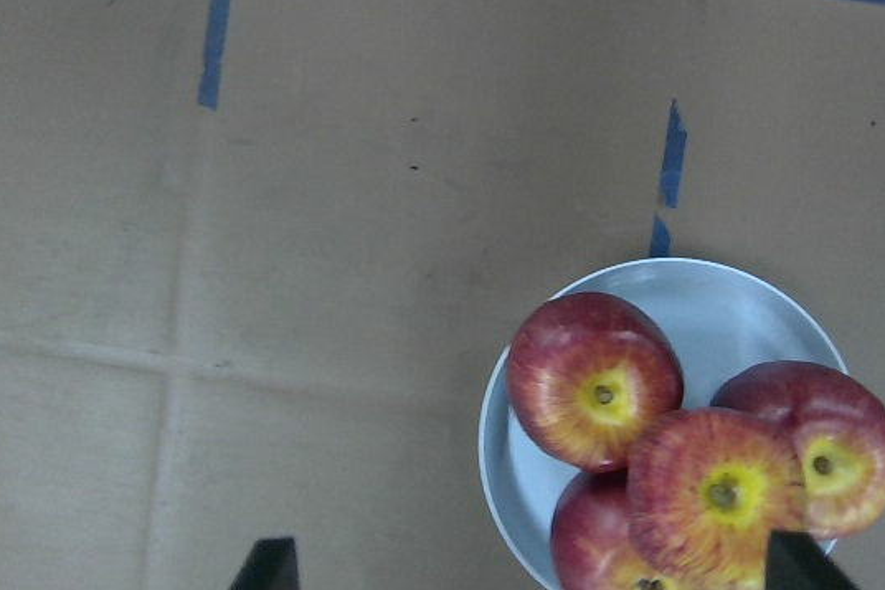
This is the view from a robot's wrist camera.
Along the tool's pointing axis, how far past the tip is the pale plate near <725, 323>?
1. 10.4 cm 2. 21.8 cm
2
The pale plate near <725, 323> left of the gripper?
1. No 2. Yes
1
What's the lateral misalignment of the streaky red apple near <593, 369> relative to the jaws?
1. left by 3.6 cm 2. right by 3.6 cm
2
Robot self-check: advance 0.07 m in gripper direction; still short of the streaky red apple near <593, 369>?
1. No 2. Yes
2
